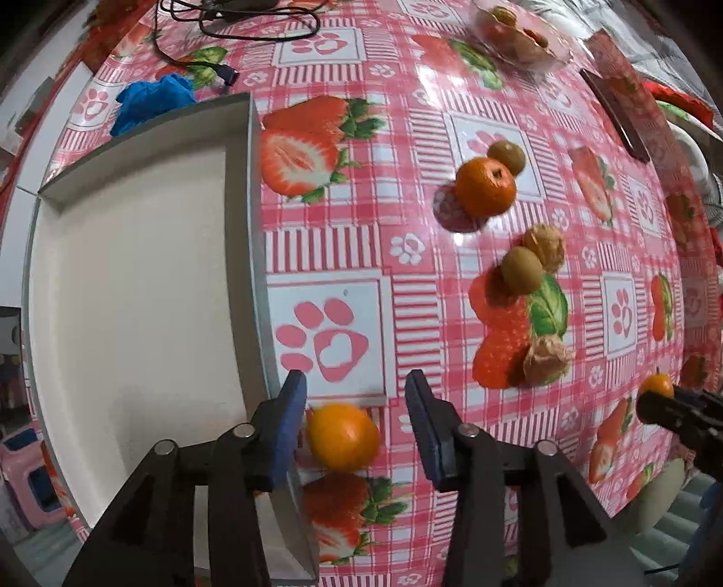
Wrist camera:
The spot at pixel x=379, y=175 appears at a camera distance of 6.0 inches.
The spot at pixel x=201, y=449 appears at a camera distance of 2.7 inches.
The spot at pixel x=591, y=355 appears at a camera distance of 6.2 inches.
The spot at pixel x=154, y=227 appears at a camera distance of 5.4 inches.
The spot at pixel x=523, y=309 appears at a camera distance of 6.1 inches.
The spot at pixel x=368, y=473 appears at a camera distance of 5.6 inches.
The camera's distance to the spot at pixel x=417, y=510 comes out to 5.6 inches.
A string stretched from the spot at pixel x=379, y=175 to the spot at pixel x=523, y=309 would measure 4.8 inches.
